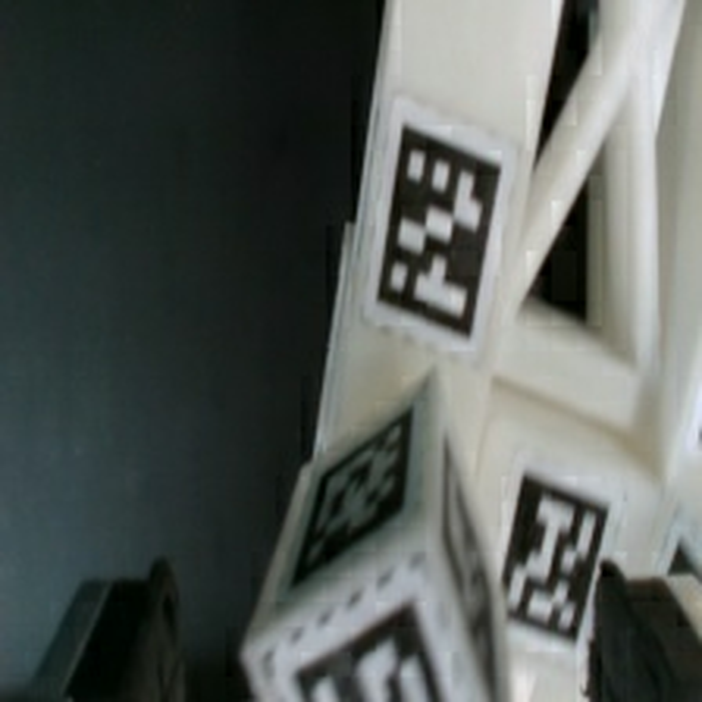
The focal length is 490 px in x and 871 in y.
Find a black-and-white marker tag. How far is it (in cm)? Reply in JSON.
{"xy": [443, 202], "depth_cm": 9.7}
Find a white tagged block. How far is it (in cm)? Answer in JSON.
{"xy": [377, 587], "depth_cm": 6.9}
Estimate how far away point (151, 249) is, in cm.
19.5
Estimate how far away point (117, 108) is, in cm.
18.6
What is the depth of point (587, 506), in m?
0.108
